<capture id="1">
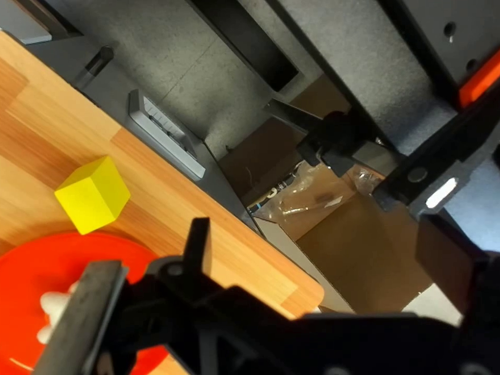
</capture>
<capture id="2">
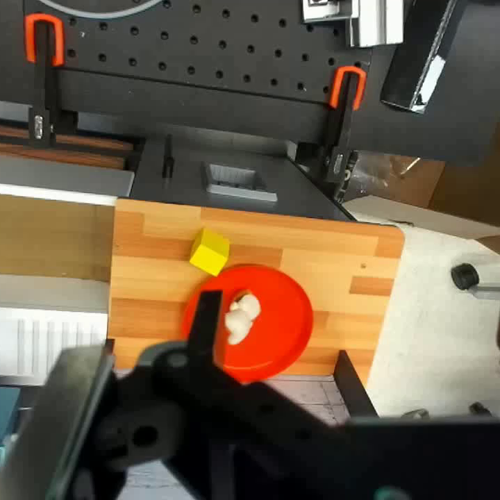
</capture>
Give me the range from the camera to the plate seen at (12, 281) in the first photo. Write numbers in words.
Thirty-three centimetres.

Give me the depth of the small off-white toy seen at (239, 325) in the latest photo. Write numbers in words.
Sixty-eight centimetres.

